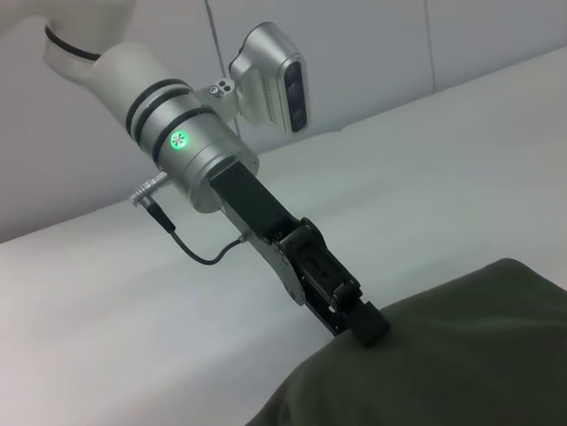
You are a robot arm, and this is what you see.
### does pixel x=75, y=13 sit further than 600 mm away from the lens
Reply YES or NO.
NO

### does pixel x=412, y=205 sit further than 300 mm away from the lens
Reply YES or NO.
YES

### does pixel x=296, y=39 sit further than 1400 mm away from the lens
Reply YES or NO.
NO

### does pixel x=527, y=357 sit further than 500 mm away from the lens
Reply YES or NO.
NO

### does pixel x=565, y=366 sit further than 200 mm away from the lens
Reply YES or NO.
YES

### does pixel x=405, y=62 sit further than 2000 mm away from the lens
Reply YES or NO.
NO

